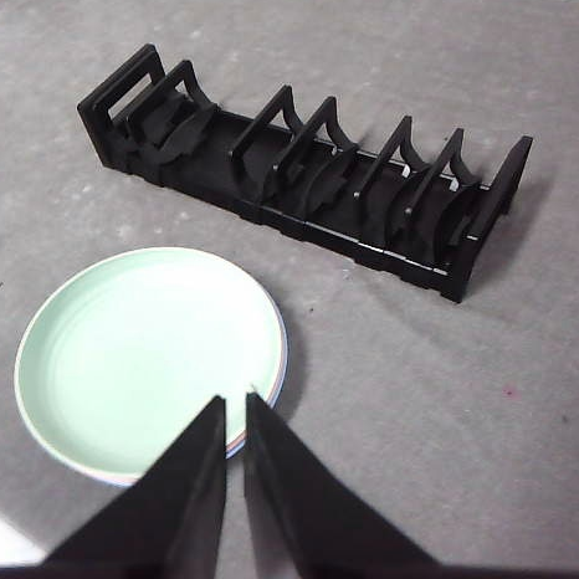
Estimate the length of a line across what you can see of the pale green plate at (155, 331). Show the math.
Real span ≈ 21.1 cm
Opposite edges: (18, 400), (281, 323)
Span in the image = √((281 − 18)² + (400 − 323)²) = 274 px
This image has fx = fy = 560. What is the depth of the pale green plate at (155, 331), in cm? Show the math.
Distance from the camera = focal length × real span ÷ span in the image = 560 × 21.1 ÷ 274 = 43.1 cm
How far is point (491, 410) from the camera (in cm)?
39.8
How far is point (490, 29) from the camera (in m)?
0.661
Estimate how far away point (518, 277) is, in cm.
45.8
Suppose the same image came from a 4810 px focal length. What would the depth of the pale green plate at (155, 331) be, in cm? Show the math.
Distance from the camera = focal length × real span ÷ span in the image = 4810 × 21.1 ÷ 274 = 370.4 cm
